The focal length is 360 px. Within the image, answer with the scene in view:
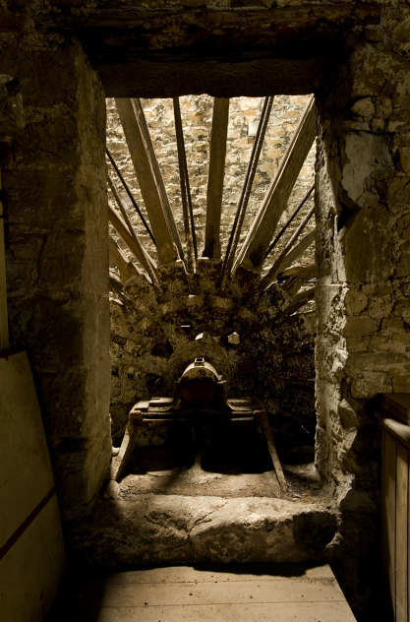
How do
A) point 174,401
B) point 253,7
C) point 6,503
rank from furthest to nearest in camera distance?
point 174,401
point 253,7
point 6,503

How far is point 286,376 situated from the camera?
3387 mm

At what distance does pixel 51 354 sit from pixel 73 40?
1269 mm

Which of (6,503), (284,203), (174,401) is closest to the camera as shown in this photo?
(6,503)

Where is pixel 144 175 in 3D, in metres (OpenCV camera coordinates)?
(-0.53, -1.18, 3.16)

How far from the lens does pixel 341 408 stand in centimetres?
154

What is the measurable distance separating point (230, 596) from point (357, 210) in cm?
156

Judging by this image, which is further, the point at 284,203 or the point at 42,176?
the point at 284,203

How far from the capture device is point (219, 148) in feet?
9.62

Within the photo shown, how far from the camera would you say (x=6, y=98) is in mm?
1209

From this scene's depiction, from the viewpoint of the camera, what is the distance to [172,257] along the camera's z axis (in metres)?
3.28

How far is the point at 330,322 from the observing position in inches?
64.6

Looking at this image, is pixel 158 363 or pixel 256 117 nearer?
pixel 158 363

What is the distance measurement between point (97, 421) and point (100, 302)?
55 cm

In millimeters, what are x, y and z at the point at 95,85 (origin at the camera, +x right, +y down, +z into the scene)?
(-503, -1040, 1663)

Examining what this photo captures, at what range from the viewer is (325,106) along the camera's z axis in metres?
1.72

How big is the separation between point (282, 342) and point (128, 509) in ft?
7.15

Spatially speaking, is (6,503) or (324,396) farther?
(324,396)

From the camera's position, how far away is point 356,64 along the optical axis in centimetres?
142

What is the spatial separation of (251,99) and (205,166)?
1386 mm

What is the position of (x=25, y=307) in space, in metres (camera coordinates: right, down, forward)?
(-0.73, -0.01, 1.47)

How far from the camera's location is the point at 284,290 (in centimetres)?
345

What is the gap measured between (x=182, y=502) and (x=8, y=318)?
3.59 ft
